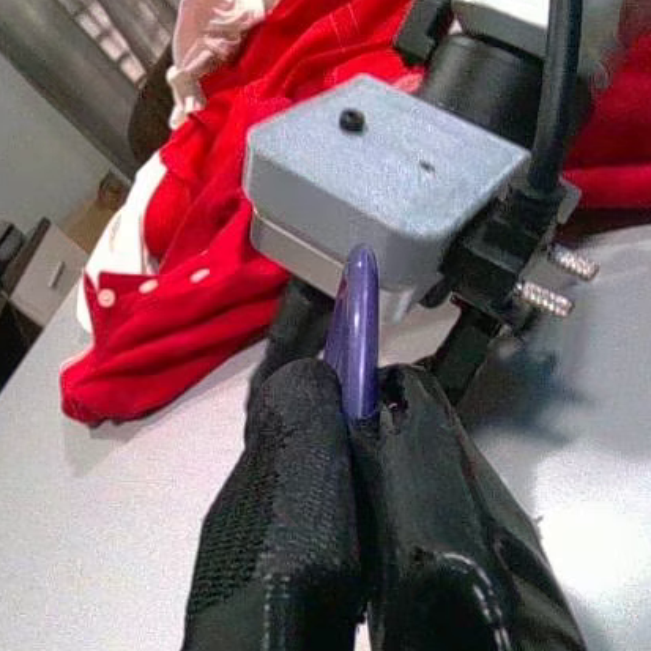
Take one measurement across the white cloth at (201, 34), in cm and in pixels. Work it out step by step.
Actual size: about 5.7 cm
Opposite edges: (179, 18), (231, 56)
Size in the image = sqrt((231 - 179)^2 + (56 - 18)^2) = 64 px
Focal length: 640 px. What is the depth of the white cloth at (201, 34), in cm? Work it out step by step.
Depth = focal length * actual size / size in the image = 640 * 5.7 / 64 = 57.0 cm
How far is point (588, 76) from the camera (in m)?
0.17
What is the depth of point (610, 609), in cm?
15.5
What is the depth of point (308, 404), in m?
0.08
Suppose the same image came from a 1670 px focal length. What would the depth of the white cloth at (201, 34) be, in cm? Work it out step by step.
Depth = focal length * actual size / size in the image = 1670 * 5.7 / 64 = 148.7 cm
